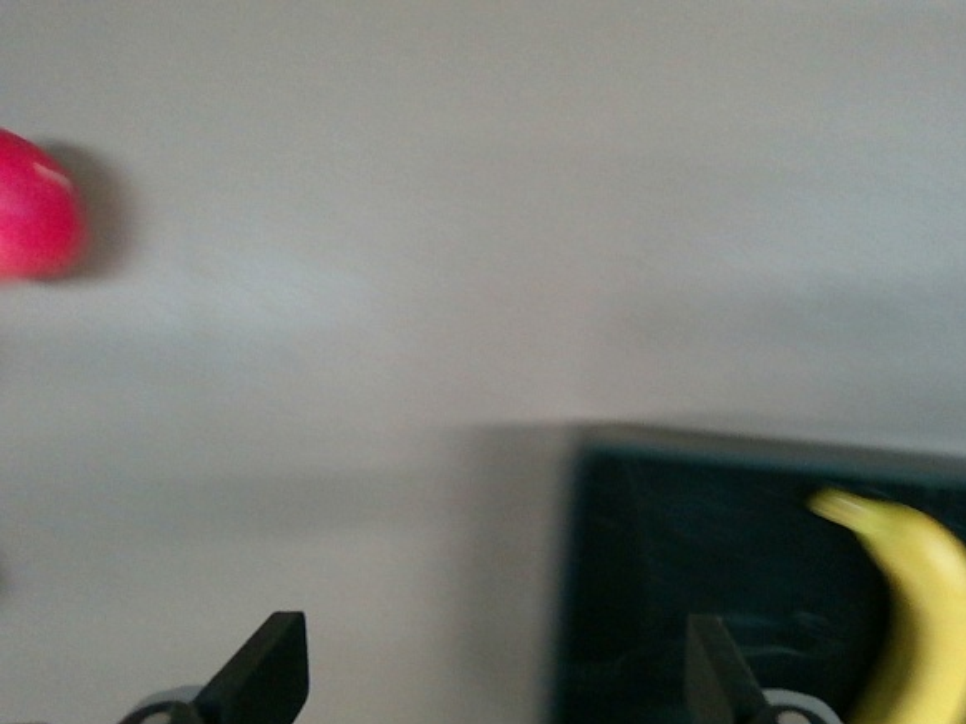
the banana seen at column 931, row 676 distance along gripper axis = 17.1 cm
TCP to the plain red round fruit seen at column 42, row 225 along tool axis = 14.1 cm
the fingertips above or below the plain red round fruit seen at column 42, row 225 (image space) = Below
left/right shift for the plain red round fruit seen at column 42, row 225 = 21.7 cm to the left
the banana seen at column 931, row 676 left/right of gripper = Right
